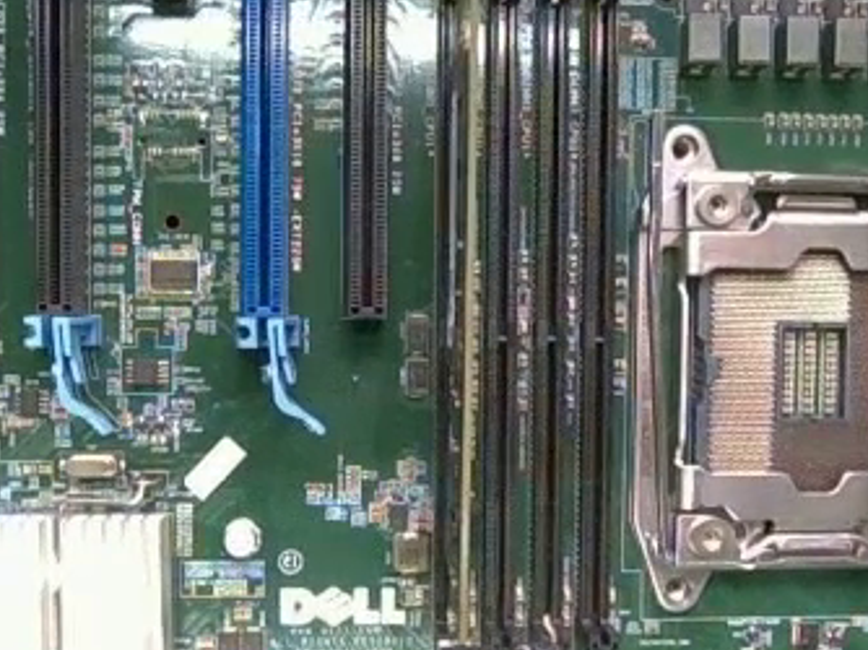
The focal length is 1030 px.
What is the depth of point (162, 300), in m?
0.211
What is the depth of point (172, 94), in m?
0.209
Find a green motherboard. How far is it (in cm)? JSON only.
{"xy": [198, 123], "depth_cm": 21.0}
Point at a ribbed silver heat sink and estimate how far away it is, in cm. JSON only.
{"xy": [58, 614], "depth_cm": 20.3}
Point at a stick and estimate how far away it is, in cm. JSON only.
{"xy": [469, 308], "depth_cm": 21.1}
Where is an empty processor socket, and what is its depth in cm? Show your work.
Position in the image: (804, 373)
Edge pixels: (806, 178), (806, 568)
Apparent size = 568 − 178 = 390 px
True size ≈ 8.3 cm
Distance from the camera = focal length × true size / apparent size = 1030 × 8.3 / 390 = 21.9 cm
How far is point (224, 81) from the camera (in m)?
0.210
